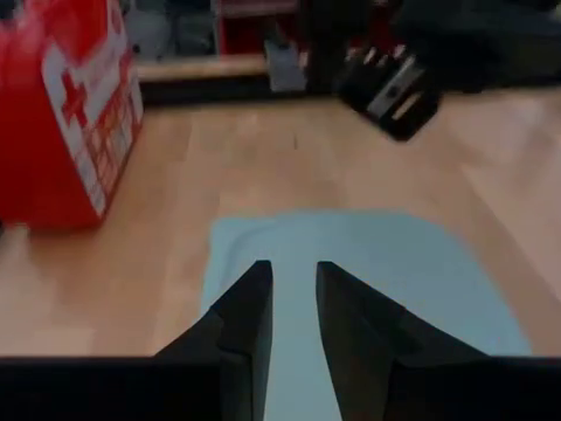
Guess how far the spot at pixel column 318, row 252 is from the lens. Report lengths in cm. About 32.9 cm.
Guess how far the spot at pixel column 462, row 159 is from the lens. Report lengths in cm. About 43.3 cm.
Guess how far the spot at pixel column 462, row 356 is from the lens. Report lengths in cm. About 5.9 cm.
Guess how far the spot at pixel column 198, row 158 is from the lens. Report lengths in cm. About 43.9 cm.
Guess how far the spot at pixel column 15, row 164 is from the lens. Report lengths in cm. About 28.6 cm.
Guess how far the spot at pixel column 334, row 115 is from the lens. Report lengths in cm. About 51.5 cm.
